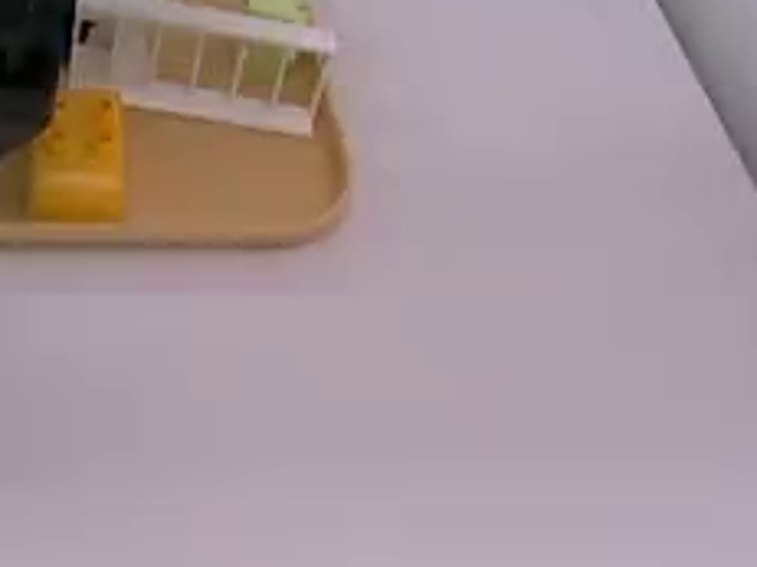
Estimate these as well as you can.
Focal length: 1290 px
width of the yellow block located at (80, 155) in scene ... 3.2 cm.
the yellow block located at (80, 155) camera distance ... 45.0 cm.
